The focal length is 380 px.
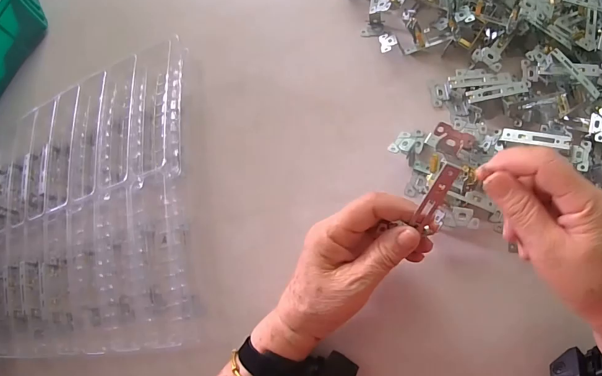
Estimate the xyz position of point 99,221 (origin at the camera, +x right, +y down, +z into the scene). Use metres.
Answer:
(-0.241, 0.037, 0.404)

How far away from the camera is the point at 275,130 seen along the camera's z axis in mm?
420

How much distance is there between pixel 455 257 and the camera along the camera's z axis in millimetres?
334

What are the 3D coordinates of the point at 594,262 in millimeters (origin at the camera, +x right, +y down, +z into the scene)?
(178, 48, 182)

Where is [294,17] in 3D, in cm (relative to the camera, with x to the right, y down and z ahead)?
(-1.9, -21.7, 45.9)

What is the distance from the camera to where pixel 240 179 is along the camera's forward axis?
0.414m

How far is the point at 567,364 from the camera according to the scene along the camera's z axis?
234 mm

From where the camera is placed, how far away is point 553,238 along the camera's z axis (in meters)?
0.198

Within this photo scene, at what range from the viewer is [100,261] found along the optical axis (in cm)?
39.6

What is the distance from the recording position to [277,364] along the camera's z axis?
288 mm

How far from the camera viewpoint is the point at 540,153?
20.6 cm

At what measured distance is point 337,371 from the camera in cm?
30.5
